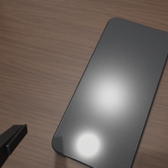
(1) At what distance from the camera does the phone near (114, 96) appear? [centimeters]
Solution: Roughly 18.3 cm.
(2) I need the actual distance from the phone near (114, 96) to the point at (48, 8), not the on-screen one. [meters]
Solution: My estimate is 0.139 m.
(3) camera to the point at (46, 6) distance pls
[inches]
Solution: Close to 9.6 in.
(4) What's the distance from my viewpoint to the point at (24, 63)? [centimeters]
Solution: It's 22.0 cm away.
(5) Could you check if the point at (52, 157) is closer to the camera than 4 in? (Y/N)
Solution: N
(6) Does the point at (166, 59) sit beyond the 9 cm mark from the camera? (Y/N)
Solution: Y
